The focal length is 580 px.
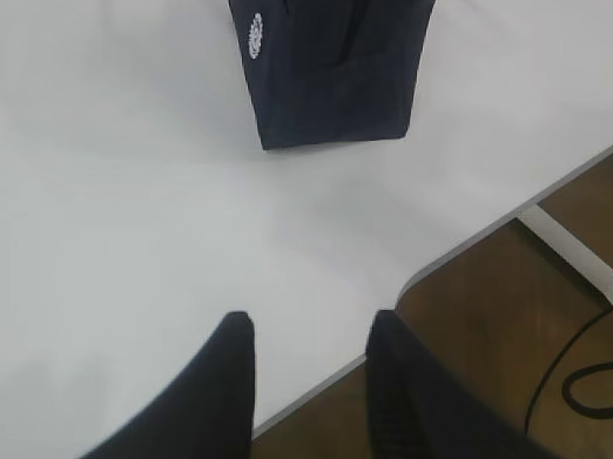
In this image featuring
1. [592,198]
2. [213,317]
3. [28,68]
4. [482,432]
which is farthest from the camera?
[592,198]

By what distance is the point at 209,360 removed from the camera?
0.313 feet

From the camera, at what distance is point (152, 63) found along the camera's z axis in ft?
1.765

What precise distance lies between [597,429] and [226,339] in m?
1.096

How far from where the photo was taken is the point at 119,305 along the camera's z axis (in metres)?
0.394

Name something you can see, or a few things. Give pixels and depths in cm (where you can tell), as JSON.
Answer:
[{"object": "brown wood-look floor", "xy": [487, 326], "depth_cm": 110.6}, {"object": "black cable", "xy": [611, 366]}]

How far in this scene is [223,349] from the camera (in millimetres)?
99

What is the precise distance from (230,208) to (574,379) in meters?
0.855

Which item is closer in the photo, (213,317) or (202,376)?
(202,376)

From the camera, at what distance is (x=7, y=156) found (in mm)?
471

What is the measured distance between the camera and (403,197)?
0.447m

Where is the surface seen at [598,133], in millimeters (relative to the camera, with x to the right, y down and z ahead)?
(243, -81, 485)

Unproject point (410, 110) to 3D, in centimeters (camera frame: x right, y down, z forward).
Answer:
(8.6, -9.8, 47.3)

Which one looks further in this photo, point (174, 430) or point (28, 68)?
point (28, 68)

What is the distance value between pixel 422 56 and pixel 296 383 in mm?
334

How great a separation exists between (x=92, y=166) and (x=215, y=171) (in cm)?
10.0

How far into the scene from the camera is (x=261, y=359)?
0.373m

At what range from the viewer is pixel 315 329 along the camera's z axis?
0.384m
